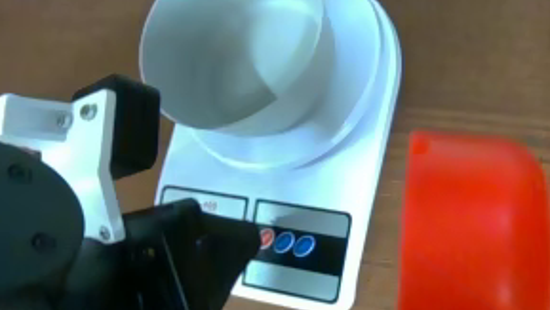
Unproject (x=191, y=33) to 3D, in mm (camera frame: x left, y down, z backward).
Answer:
(50, -76, -421)

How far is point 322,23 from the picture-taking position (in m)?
0.35

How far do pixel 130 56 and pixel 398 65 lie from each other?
235 mm

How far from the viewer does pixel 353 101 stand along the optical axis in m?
0.38

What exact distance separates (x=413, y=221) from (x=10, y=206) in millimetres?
151

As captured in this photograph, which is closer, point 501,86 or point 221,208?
point 501,86

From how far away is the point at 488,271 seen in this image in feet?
0.29

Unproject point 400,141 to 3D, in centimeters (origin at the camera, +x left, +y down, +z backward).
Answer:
(-8.1, -0.9, -39.5)

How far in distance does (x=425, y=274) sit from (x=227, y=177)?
1.099 ft

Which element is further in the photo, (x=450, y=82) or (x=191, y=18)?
(x=191, y=18)

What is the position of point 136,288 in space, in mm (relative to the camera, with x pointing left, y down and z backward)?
(61, 61, -293)

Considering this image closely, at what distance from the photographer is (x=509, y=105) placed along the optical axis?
36.8cm

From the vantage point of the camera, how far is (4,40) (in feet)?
2.00

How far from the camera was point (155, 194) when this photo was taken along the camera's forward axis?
474 mm

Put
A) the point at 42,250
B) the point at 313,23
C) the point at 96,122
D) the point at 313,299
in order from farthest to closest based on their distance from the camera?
the point at 313,23, the point at 313,299, the point at 96,122, the point at 42,250

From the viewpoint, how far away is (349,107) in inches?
14.96

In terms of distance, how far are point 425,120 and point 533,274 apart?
31.1cm

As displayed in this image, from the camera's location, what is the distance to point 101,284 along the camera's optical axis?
280mm

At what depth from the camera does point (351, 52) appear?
390 mm

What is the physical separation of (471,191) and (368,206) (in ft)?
0.92

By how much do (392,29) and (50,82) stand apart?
0.30 metres

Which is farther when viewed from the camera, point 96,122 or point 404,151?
point 404,151

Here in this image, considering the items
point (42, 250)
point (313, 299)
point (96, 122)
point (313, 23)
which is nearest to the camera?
point (42, 250)
